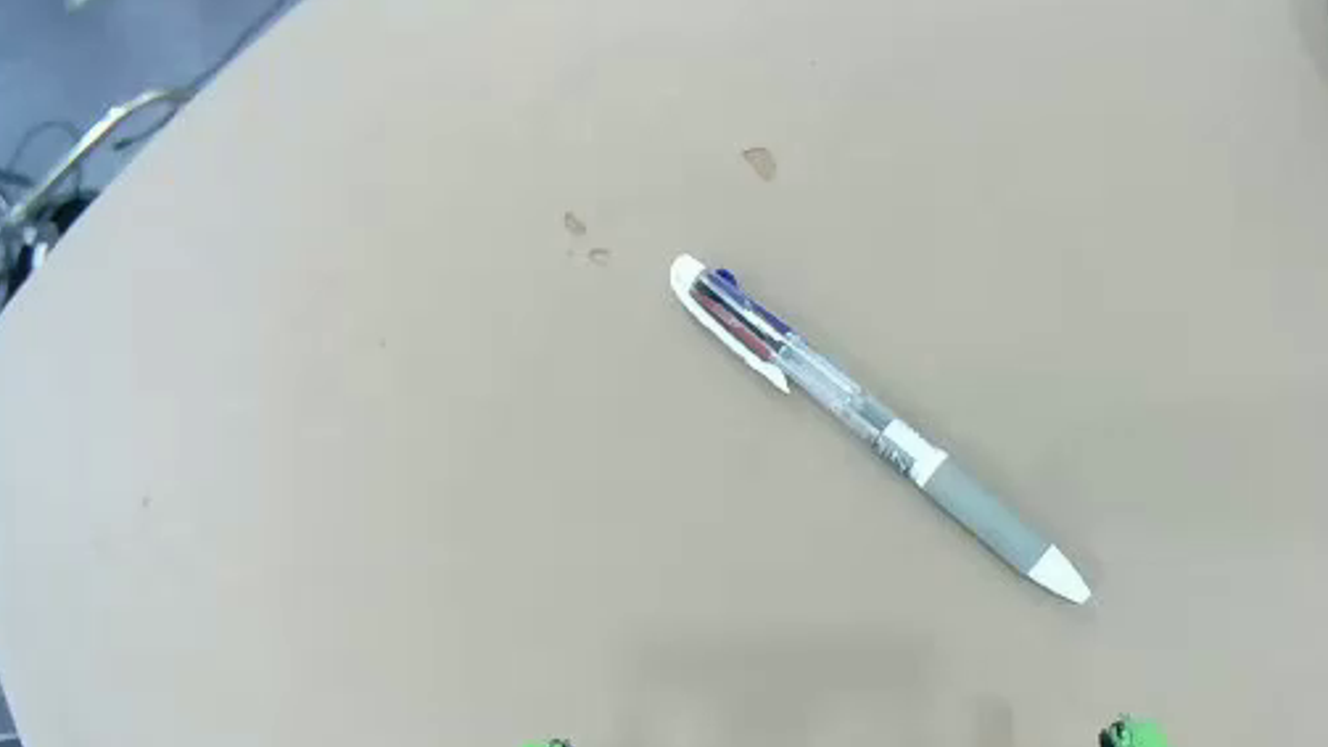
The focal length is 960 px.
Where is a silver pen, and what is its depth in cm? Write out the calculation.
Position in the image: (711, 294)
Endpoints: (674, 264), (1079, 603)
Apparent size = √((1079 - 674)² + (603 - 264)²) = 528 px
Real size ≈ 14.1 cm
Depth = focal length × real size / apparent size = 960 × 14.1 / 528 = 25.6 cm
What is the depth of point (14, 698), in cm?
28.7
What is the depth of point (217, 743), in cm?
27.0
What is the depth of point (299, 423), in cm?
27.7
